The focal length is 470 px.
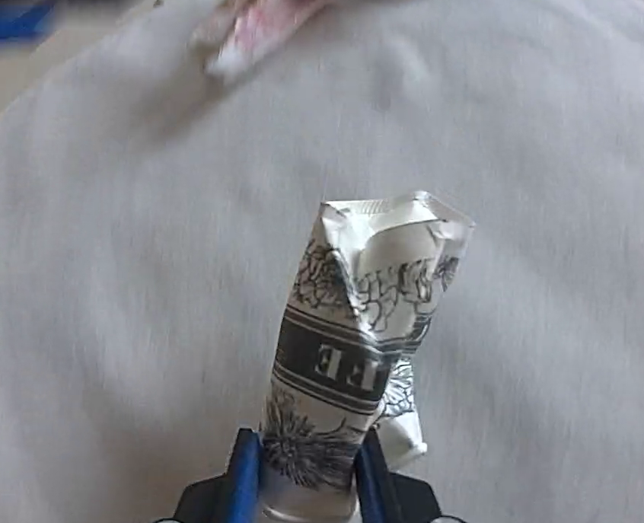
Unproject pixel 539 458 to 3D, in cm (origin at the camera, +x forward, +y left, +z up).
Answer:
(13.3, -7.3, -6.3)

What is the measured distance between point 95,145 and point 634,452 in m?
0.32

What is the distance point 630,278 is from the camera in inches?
6.03

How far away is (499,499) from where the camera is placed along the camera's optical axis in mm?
131

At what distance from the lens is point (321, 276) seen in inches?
4.06

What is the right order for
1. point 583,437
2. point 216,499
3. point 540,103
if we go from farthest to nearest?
point 540,103, point 583,437, point 216,499

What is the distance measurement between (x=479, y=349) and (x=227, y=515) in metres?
0.11

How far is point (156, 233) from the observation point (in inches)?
8.62

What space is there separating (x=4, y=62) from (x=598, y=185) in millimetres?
546

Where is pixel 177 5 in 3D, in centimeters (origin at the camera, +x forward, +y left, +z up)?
(33.7, 11.6, 21.8)

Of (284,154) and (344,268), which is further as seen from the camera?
(284,154)

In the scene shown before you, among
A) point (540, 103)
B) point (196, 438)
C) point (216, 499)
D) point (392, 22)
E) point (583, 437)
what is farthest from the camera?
point (392, 22)

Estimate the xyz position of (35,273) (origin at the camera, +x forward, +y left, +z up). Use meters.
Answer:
(0.231, 0.162, -0.002)

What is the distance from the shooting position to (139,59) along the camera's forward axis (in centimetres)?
30.8

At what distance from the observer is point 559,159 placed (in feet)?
0.61

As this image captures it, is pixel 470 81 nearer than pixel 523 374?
No

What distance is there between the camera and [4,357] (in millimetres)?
209

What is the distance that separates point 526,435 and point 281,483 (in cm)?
8.5

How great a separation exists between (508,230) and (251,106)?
0.15 metres

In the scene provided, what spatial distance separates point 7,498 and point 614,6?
0.45 meters

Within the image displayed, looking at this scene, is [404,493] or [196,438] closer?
[404,493]

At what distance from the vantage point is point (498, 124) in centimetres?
20.1

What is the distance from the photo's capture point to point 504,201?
18.2 cm
